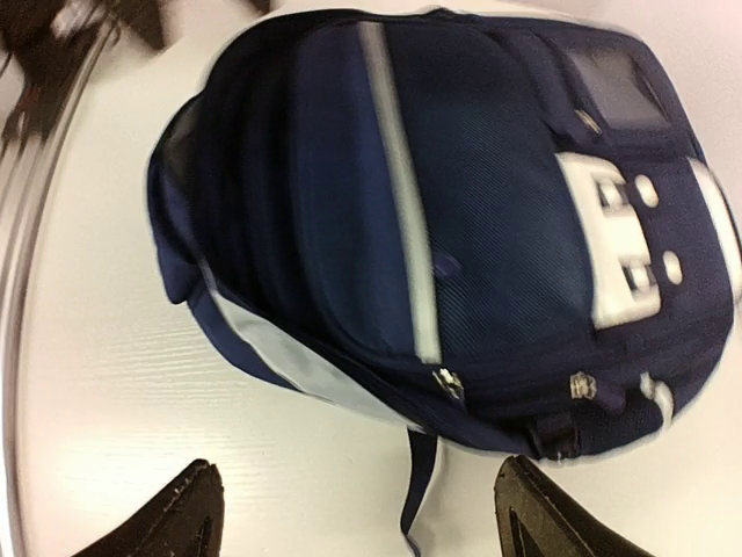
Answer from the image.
Gripper stays still; the navy strap @ (423, 446) moves. Left or right in the image to align?
[a] left
[b] right
[a]
Direction in the image for moving the bag @ (444, 223) to the navy strap @ (423, 446)? Select up or down.
[a] up
[b] down
[b]
to avoid bumping into the bag @ (444, 223), should the gripper go left or right?
[a] right
[b] left
[b]
